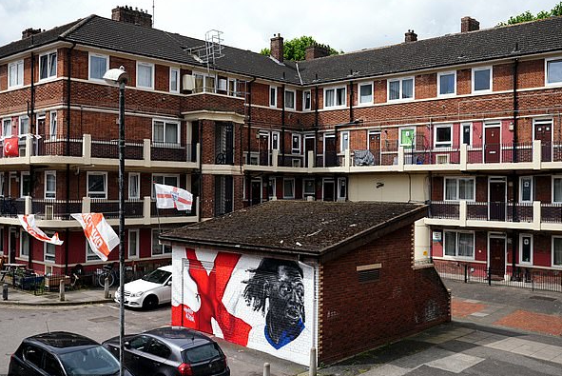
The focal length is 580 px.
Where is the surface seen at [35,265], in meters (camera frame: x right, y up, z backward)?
(-12.05, -3.78, -28.16)

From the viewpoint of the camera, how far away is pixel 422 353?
16131 mm

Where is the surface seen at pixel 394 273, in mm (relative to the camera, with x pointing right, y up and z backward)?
(3390, -2564, -17282)

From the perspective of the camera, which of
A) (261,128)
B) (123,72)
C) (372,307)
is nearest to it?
(123,72)

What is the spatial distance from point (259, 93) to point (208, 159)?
7.30 metres

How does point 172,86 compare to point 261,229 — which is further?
point 172,86

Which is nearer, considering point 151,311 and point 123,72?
point 123,72

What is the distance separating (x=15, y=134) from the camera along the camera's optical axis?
29.5 m

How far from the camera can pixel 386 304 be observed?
671 inches

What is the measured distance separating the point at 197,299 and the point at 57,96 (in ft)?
45.9

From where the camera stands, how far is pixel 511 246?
29.3 m

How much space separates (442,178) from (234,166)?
11573 millimetres

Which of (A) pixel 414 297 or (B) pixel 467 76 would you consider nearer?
(A) pixel 414 297

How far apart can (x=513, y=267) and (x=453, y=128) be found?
8.05 meters

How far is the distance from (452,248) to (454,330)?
13.0m

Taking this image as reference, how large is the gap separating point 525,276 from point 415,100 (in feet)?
37.2

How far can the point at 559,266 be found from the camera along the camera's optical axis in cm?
2790

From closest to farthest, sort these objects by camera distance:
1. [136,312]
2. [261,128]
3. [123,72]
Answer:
[123,72]
[136,312]
[261,128]

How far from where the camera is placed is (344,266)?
1554 centimetres

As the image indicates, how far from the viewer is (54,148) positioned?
2600 centimetres

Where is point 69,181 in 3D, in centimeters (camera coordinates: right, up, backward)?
(-982, 31, -2668)

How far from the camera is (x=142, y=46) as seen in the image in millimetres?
30122

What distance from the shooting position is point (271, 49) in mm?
42152
